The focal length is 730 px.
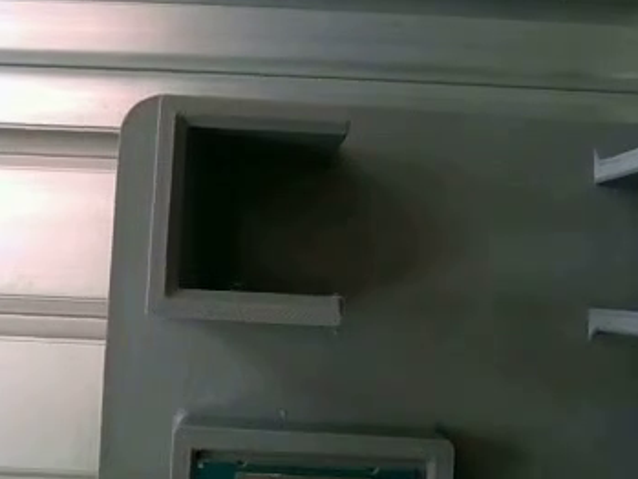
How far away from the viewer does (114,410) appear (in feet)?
0.509

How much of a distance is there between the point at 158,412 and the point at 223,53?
0.083m

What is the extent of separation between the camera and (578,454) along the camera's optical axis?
0.539 ft

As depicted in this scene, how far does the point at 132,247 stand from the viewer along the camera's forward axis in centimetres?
15.7

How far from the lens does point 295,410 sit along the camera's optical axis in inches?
6.27

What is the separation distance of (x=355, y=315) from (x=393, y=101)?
5.1cm

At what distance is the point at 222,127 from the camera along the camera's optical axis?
0.130 meters

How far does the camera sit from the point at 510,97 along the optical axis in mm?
175

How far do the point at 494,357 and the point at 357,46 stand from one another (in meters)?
0.078

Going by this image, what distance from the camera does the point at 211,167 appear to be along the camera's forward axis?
0.158m

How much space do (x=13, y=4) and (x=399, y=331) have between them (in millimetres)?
118

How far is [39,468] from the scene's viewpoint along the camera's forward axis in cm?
16.2

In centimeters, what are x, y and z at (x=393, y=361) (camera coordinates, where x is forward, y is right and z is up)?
(16.2, 1.6, -2.7)

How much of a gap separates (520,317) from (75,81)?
11.5 cm

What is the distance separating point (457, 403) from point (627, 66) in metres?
0.089

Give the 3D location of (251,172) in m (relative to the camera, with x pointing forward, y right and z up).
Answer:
(0.161, -0.015, 0.015)

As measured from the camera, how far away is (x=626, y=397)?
165 millimetres

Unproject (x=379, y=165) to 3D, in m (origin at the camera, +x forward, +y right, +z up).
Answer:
(0.164, 0.013, 0.016)
